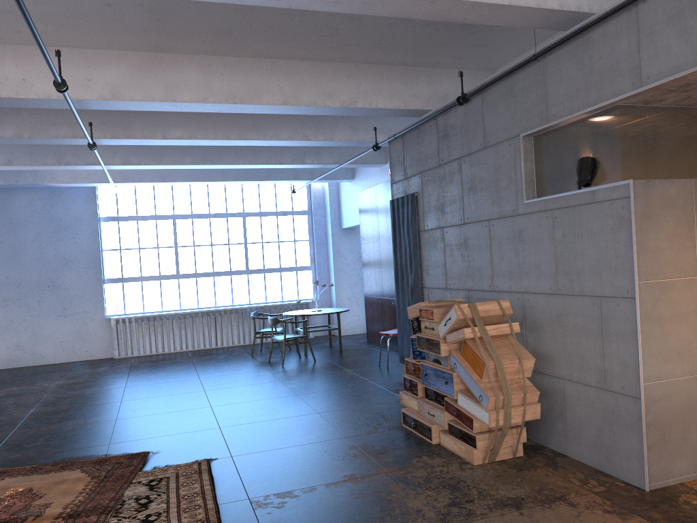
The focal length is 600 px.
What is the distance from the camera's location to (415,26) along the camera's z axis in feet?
19.4

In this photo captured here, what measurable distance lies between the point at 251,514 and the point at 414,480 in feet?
4.08

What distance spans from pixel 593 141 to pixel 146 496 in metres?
4.34

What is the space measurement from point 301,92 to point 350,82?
1.93ft

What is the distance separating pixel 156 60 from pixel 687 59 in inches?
194

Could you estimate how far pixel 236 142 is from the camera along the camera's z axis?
840cm

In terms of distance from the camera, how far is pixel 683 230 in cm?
426

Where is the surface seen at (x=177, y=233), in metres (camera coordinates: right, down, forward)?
(-4.35, -0.90, 13.37)

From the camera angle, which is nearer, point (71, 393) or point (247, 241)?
point (71, 393)

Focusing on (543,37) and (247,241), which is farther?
(247,241)

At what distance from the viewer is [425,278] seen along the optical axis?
24.2 feet

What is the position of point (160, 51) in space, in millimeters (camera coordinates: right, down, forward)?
(-2181, -2274, 6141)

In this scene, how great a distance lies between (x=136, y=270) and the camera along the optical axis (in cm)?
1308

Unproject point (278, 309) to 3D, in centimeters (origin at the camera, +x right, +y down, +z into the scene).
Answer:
(-218, 80, 1379)

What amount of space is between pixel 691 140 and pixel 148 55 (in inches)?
201

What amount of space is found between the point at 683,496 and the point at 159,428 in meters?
5.17

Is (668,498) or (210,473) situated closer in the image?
(668,498)

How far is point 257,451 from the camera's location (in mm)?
5598

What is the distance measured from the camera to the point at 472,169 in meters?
6.11

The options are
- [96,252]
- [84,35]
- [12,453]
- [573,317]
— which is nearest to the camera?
[573,317]

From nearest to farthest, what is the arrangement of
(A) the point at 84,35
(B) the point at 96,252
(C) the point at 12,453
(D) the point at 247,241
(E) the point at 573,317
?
1. (E) the point at 573,317
2. (A) the point at 84,35
3. (C) the point at 12,453
4. (B) the point at 96,252
5. (D) the point at 247,241

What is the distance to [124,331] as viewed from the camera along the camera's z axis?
41.7ft

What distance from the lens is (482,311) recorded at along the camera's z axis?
5024mm
